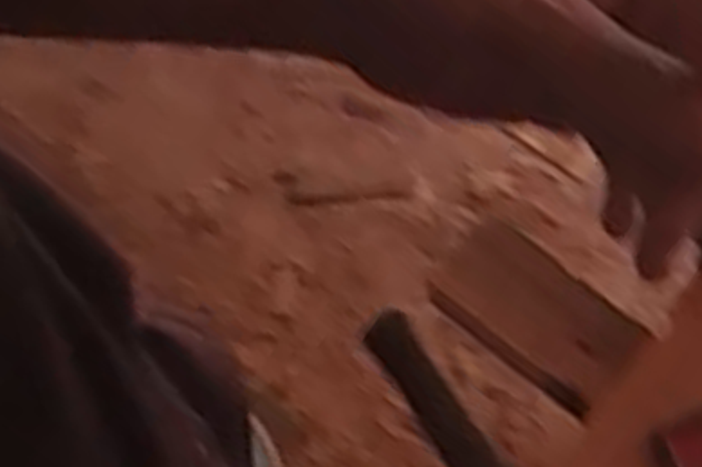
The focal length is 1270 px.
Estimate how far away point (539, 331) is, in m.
0.660
